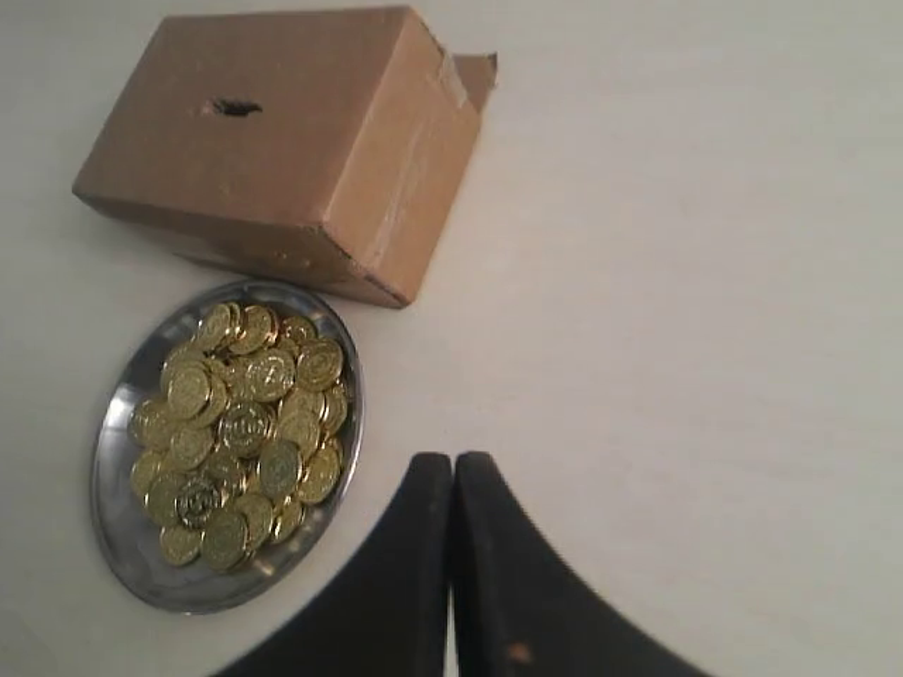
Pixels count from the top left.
**On which side, left or right, of the fingers is the box located at (x=282, y=140)?**
left

**Give the sideways, vertical and forward/back distances from the fingertips to the plate located at (x=119, y=542). Measure in inches. Use signs: + is right and up and forward.**
[-8.0, -8.5, +10.3]

**What's the range from the camera to the box located at (x=282, y=140)? Measure in inches.**
14.5

